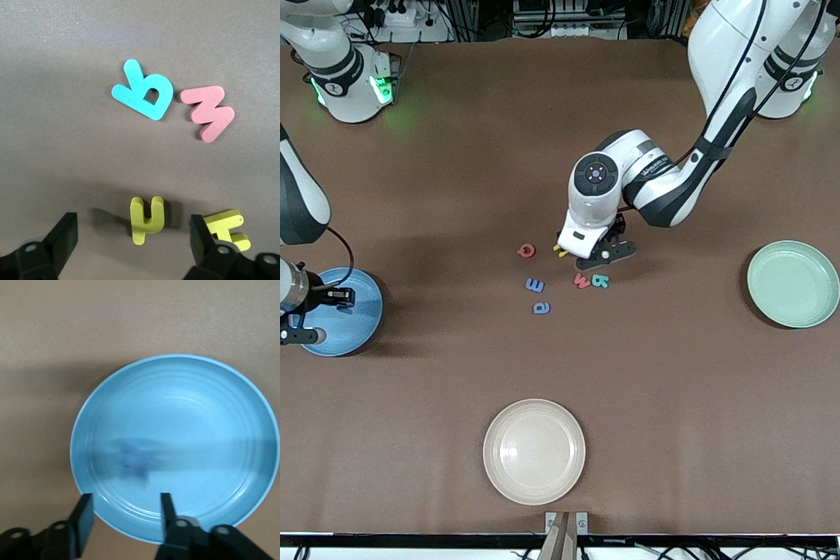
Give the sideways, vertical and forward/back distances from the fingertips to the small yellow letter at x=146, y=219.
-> Right: 0.4 inches, up: 0.3 inches, back: 0.1 inches
